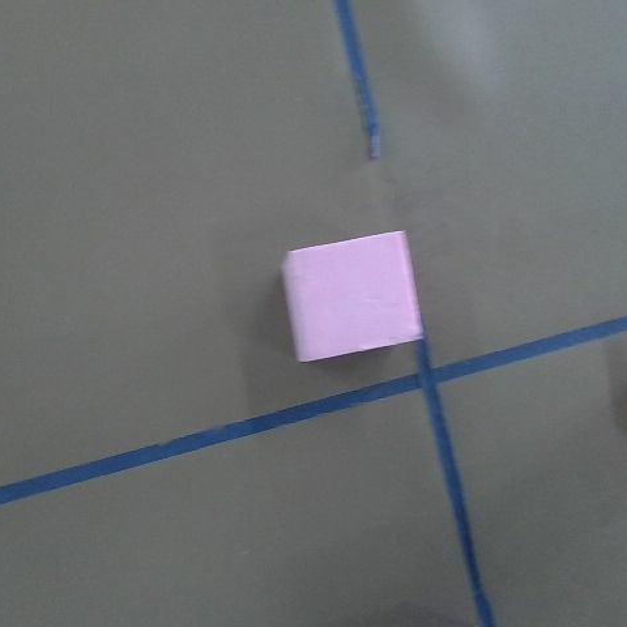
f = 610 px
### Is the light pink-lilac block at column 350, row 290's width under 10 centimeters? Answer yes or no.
Yes.

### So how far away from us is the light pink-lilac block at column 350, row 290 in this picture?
Approximately 32.1 centimeters.

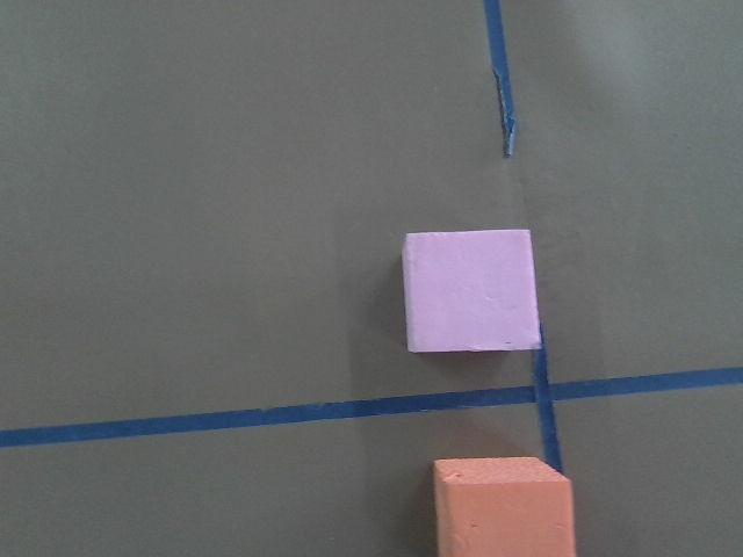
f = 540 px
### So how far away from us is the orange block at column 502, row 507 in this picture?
Approximately 25.0 centimeters.

